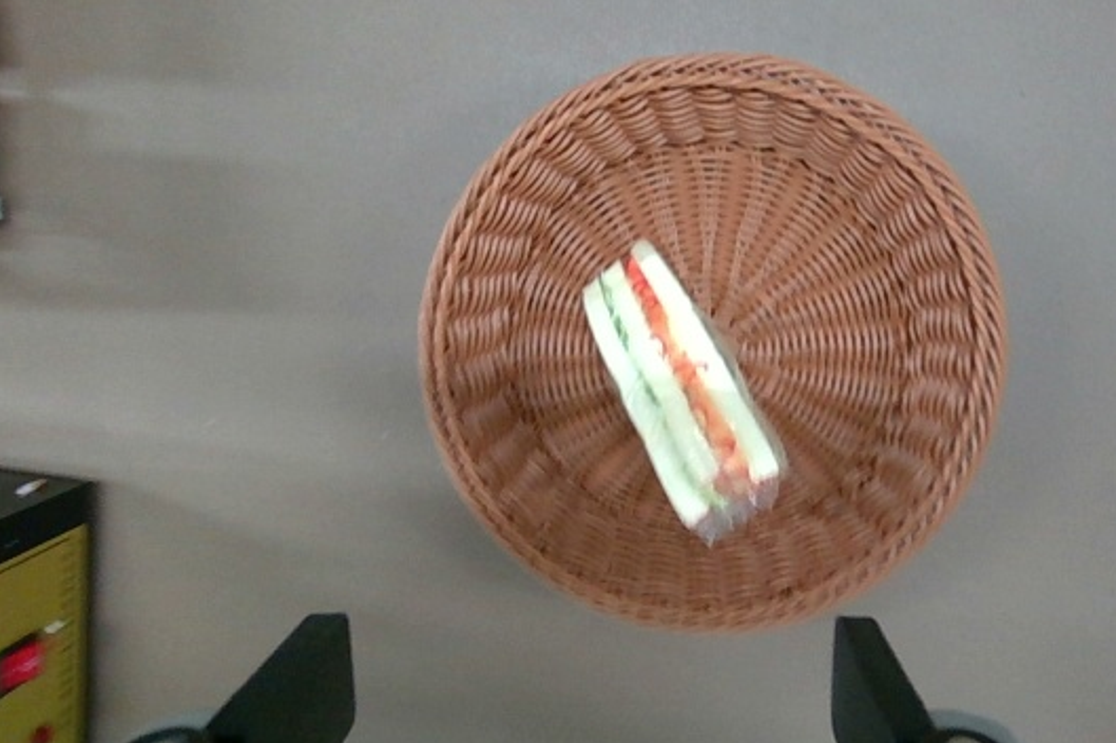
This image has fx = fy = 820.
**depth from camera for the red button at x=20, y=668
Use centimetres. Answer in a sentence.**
The red button at x=20, y=668 has a depth from the camera of 44.6 centimetres.

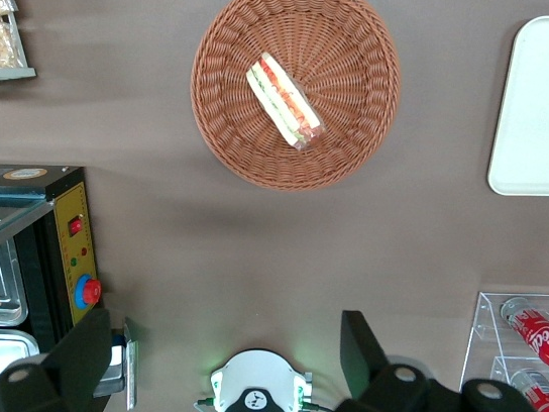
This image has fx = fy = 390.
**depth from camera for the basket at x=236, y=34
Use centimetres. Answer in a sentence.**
The basket at x=236, y=34 has a depth from the camera of 56.6 centimetres.

